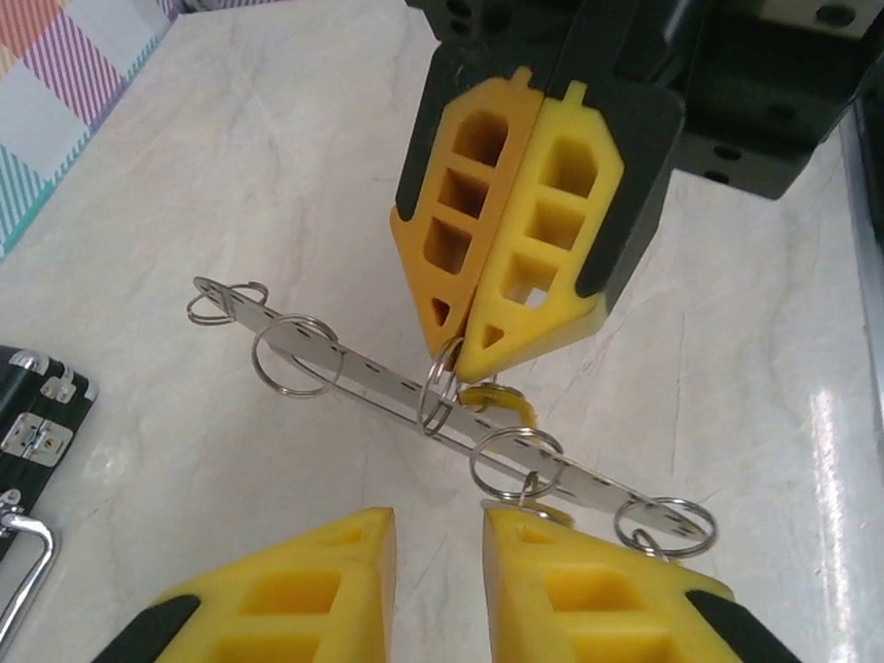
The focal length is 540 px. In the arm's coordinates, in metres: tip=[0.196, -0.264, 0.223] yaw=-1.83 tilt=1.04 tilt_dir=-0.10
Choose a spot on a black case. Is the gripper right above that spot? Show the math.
Black case: pixel (47, 399)
Where the gripper would land: (549, 625)
Gap right in the picture ≈ -0.314 m
Gap up in the picture ≈ 0.138 m
Picture right, in the arm's axes = (cos(yaw), sin(yaw)) = (cos(-1.83), sin(-1.83)) = (-0.256, -0.967)
Picture up, in the arm's axes = (-sin(yaw), cos(yaw)) = (0.967, -0.256)
Move = gap right · picture right + gap up · picture up = -0.314 · (-0.256, -0.967) + 0.138 · (0.967, -0.256) = (0.214, 0.268) m
New position = tip + move = (0.196, -0.264) + (0.214, 0.268) = (0.410, 0.004) m
Distance to move = √(0.214² + 0.268²) = 0.343 m
Lined up (within 0.02 m)? 0.343 ≥ 0.02, so no
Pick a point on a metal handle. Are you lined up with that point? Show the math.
Metal handle: pixel (37, 531)
Where the gripper would land: (549, 625)
Gap right in the picture ≈ -0.312 m
Gap up in the picture ≈ 0.058 m
Picture right, in the arm's axes = (cos(yaw), sin(yaw)) = (cos(-1.83), sin(-1.83)) = (-0.256, -0.967)
Picture up, in the arm's axes = (-sin(yaw), cos(yaw)) = (0.967, -0.256)
Move = gap right · picture right + gap up · picture up = -0.312 · (-0.256, -0.967) + 0.058 · (0.967, -0.256) = (0.136, 0.287) m
New position = tip + move = (0.196, -0.264) + (0.136, 0.287) = (0.332, 0.023) m
Distance to move = √(0.136² + 0.287²) = 0.318 m
Lined up (within 0.02 m)? 0.318 ≥ 0.02, so no
